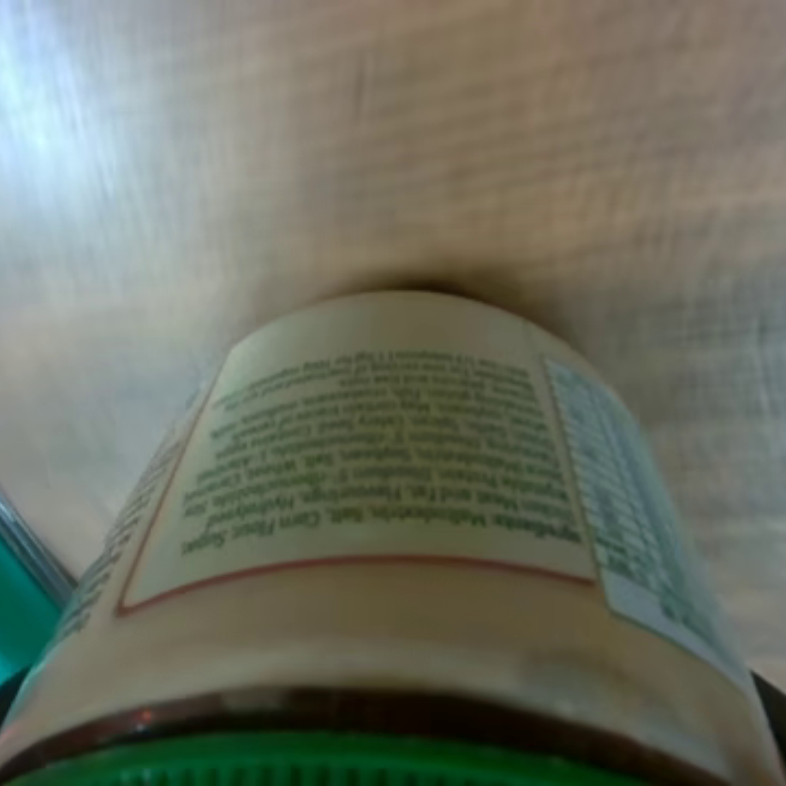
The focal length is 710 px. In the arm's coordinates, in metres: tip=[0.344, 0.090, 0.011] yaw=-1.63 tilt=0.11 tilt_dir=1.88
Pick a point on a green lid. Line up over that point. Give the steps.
Green lid: at (291, 756)
Spot straight below the gripper: (402, 543)
Error right in the picture ≈ -0.003 m
Error up in the picture ≈ 0.029 m (measured in the arm's xy plane; from this camera angle, the point appears below the landing spot)
Picture right, in the arm's axes = (cos(yaw), sin(yaw)) = (cos(-1.63), sin(-1.63)) = (-0.059, -0.998)
Picture up, in the arm's axes = (-sin(yaw), cos(yaw)) = (0.998, -0.059)
Move = error right × picture right + error up × picture up = -0.003 × (-0.059, -0.998) + 0.029 × (0.998, -0.059) = (0.029, 0.001) m
New position = tip + move = (0.344, 0.090) + (0.029, 0.001) = (0.373, 0.091) m
Length of the move = √(0.029² + 0.001²) = 0.029 m
Lined up already (within 0.02 m)? 0.029 ≥ 0.02, so no
